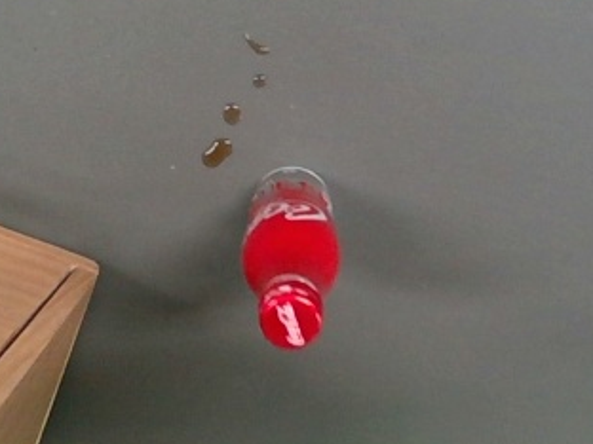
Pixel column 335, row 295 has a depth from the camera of 0.515 m.
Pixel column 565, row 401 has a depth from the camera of 0.547 m.
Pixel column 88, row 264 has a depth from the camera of 0.493 m.
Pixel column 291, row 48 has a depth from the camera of 0.464 m.
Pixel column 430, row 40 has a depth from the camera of 0.465 m.
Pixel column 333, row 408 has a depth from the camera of 0.543 m.
